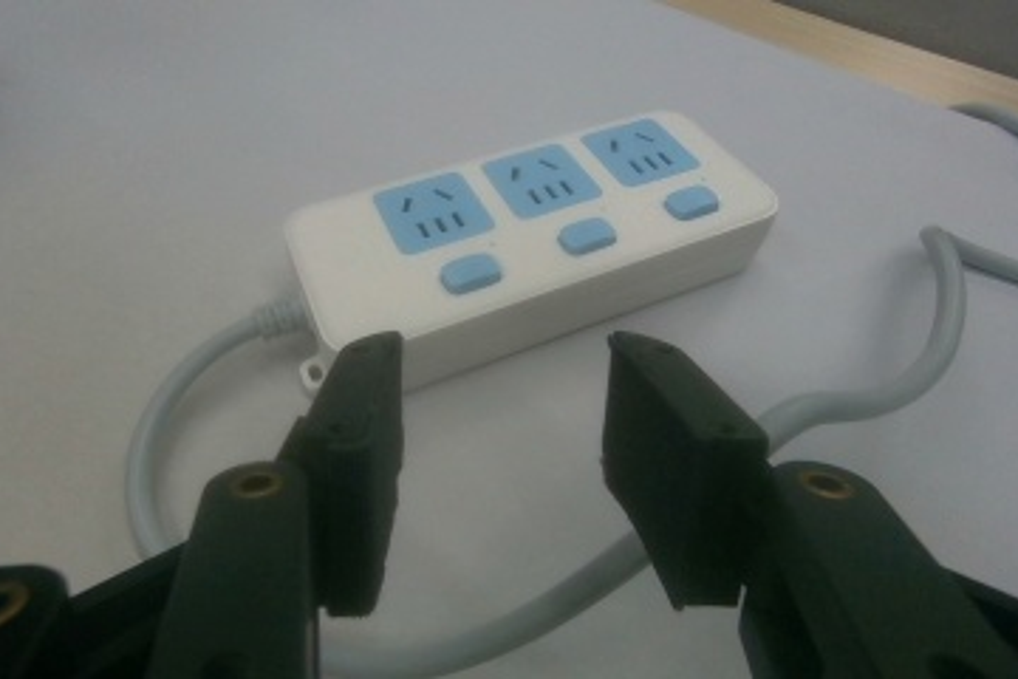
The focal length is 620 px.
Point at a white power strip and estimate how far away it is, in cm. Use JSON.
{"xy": [484, 256], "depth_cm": 19.8}
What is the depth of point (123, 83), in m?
0.320
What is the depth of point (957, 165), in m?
0.274
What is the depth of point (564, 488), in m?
0.185
